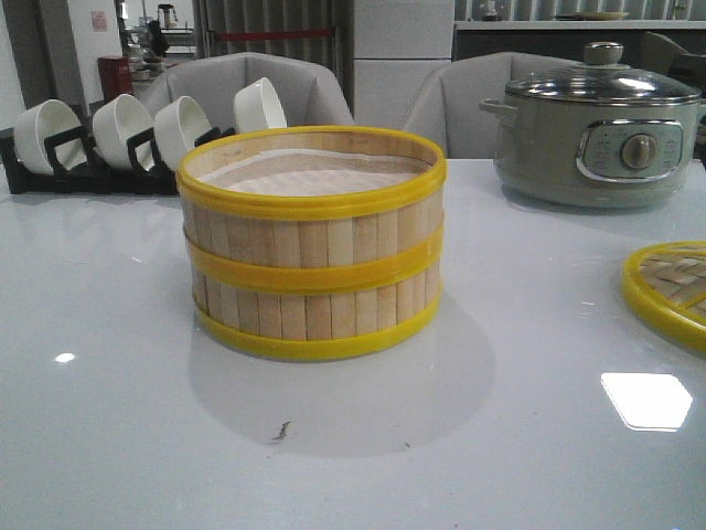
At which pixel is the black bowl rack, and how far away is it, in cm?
(156, 181), 76.7 cm
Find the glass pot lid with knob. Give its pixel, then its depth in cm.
(602, 75), 70.1 cm
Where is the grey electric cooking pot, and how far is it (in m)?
(596, 133), 0.633 m
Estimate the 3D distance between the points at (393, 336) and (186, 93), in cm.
85.5
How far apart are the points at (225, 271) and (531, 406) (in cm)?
22.8
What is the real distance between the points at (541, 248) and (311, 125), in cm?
59.2
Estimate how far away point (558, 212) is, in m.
0.706
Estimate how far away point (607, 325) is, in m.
0.454
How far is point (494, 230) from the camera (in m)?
0.650
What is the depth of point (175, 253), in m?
0.590
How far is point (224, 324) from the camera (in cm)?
41.4
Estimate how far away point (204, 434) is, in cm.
33.8
